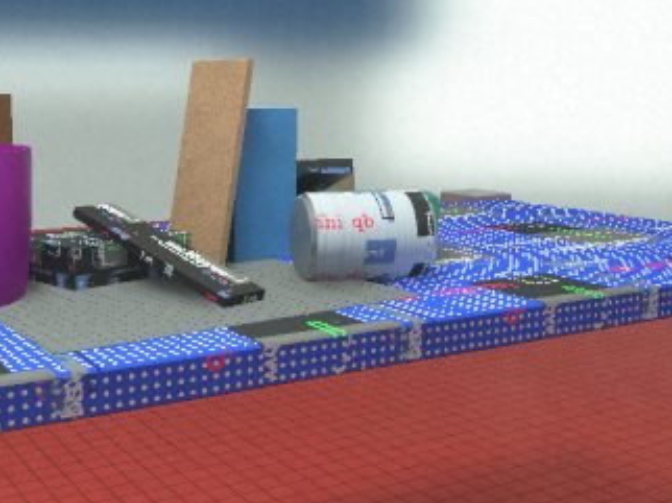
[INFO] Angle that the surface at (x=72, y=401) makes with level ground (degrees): 90 degrees
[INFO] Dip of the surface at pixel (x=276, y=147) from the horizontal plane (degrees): 90 degrees
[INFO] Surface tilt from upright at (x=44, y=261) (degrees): 0 degrees
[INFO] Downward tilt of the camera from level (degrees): 9 degrees
